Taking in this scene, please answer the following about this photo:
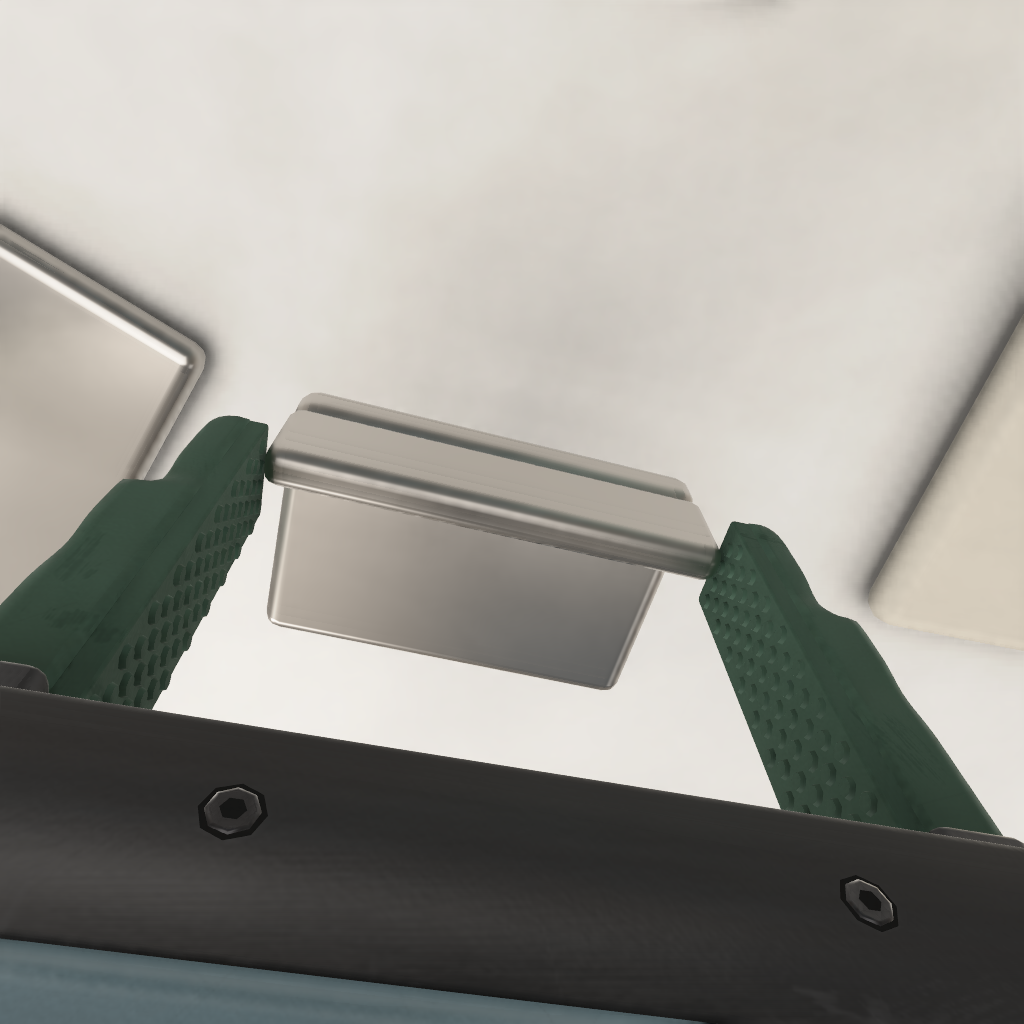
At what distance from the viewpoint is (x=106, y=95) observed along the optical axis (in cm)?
21.2

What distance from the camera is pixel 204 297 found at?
0.239 metres

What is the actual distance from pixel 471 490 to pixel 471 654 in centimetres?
6.0

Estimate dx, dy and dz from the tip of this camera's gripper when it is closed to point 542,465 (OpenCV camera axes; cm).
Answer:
(0.9, -1.1, 1.4)

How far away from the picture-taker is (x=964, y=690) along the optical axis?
32.1 centimetres

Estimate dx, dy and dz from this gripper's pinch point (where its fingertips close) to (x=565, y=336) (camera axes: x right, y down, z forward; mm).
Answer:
(20, -57, 94)

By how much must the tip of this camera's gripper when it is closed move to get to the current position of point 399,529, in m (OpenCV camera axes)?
(-0.022, 0.003, 0.020)

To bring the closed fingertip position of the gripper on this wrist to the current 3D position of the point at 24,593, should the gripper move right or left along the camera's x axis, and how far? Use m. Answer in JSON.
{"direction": "left", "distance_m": 0.053}

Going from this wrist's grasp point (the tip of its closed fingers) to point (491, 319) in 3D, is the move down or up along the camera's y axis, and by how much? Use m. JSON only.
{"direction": "up", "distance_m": 0.062}

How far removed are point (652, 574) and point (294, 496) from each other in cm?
8.3

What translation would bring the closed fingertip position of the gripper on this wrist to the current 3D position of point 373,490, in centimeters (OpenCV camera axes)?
(-2.3, -0.5, -1.1)

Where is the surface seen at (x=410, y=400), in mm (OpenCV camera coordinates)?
(-34, -37, 256)

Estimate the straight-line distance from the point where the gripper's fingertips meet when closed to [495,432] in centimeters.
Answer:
11.3

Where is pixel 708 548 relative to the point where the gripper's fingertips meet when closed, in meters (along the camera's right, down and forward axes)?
(0.041, 0.006, -0.001)

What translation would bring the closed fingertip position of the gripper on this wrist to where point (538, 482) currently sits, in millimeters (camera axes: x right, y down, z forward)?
(8, -7, 3)

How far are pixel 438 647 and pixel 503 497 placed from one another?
0.058m

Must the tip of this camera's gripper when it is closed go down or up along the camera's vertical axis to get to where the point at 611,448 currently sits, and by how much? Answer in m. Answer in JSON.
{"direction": "up", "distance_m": 0.023}

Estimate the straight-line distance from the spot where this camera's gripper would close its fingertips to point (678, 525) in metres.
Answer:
0.037

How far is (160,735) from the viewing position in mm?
60

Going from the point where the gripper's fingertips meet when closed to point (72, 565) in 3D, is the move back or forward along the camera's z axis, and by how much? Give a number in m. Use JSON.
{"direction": "back", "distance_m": 0.059}
